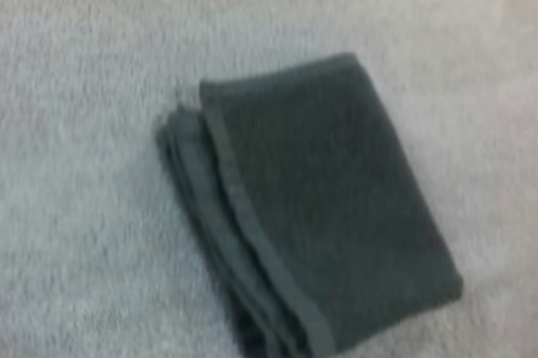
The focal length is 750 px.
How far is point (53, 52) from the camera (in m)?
0.33
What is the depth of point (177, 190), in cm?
33.9
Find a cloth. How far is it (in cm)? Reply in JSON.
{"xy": [298, 172], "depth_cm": 37.6}
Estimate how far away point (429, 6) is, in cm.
47.1
